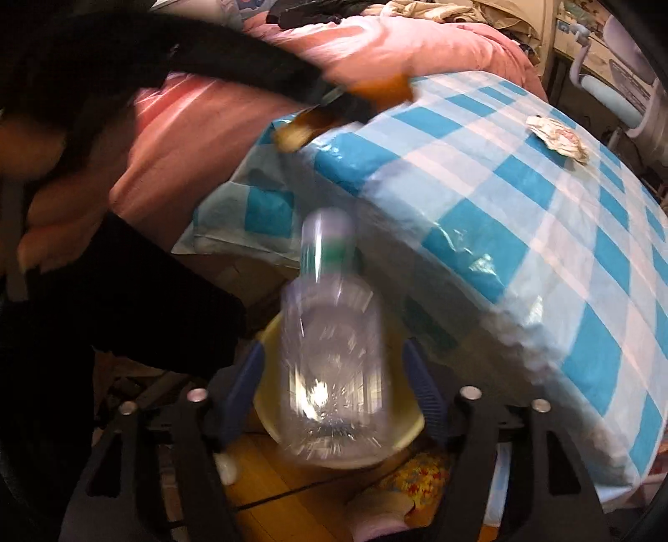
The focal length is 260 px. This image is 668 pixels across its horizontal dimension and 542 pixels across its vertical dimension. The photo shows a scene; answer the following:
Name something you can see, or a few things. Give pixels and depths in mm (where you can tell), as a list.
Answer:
- bottle (332,334)
- yellow bin (401,434): 246 mm

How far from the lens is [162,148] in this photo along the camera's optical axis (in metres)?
0.20

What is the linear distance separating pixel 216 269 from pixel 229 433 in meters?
0.32

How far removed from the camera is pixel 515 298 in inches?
4.50

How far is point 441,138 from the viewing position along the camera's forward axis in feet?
0.63

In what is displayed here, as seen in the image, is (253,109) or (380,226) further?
(253,109)

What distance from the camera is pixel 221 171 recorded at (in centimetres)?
23.9

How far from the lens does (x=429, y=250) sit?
0.14m

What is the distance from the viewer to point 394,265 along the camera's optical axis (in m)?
0.18

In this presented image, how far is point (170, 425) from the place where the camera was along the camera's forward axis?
0.06 m

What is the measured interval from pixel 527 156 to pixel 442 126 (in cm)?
9.6

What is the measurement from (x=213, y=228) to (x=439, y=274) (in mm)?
246

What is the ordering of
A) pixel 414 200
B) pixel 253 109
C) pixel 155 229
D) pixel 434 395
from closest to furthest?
pixel 434 395, pixel 414 200, pixel 253 109, pixel 155 229

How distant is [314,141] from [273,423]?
0.30 meters

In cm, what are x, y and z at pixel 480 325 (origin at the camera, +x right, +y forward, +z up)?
(8.4, 12.9, -2.6)

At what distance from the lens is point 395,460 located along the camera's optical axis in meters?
0.40

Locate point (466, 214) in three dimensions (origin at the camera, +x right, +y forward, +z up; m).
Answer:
(0.084, 0.144, 0.042)

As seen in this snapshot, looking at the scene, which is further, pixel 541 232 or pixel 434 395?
pixel 541 232
